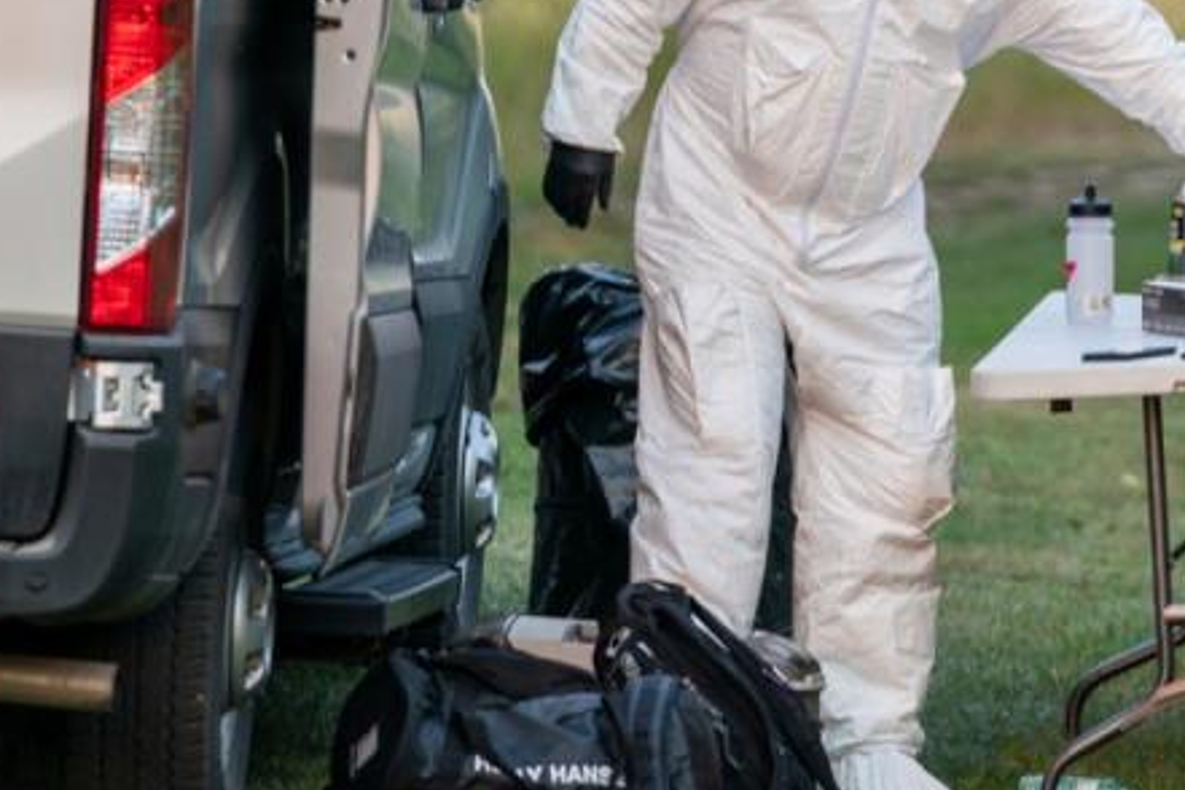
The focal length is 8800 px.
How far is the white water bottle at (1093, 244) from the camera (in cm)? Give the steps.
Opposite edges: (1089, 182), (1089, 325)
Physical size ≈ 26.4 cm
Size in pixels = 325 - 182 = 143 px
Distance from the camera = focal length * physical size / size in pixels = 8800 * 26.4 / 143 = 1624.6 cm
